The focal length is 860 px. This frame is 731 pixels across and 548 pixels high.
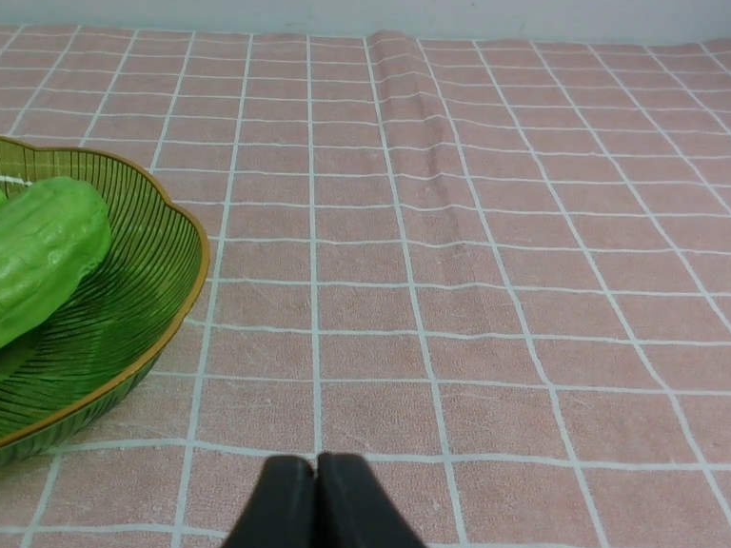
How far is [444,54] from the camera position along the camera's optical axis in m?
0.691

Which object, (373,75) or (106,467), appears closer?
(106,467)

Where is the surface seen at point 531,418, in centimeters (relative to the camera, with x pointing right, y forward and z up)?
(6.4, 34.3, -5.6)

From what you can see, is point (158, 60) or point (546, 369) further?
point (158, 60)

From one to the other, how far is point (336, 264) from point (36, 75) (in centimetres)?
31.4

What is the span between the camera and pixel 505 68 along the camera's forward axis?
66.9 cm

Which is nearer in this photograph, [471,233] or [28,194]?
[28,194]

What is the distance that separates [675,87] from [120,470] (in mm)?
506

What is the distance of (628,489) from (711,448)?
4.2 cm

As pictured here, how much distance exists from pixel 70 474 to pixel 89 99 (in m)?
0.347

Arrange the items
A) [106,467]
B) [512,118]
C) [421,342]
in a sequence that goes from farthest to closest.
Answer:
[512,118] → [421,342] → [106,467]

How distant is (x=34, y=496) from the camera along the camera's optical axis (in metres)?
0.281

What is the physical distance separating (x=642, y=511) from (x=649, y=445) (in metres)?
0.034

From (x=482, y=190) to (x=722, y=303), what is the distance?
0.469 ft

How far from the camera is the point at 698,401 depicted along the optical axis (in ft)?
1.173

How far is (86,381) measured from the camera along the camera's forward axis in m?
0.330

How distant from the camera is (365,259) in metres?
0.432

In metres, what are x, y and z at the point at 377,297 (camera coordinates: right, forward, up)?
(0.005, 0.405, -0.011)

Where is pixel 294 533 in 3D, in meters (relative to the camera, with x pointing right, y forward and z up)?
(-0.008, 0.091, -0.028)

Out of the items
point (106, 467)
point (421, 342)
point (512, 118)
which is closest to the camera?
point (106, 467)

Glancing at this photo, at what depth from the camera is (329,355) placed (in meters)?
0.364

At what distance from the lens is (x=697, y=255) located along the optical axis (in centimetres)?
45.2

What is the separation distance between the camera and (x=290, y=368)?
353mm
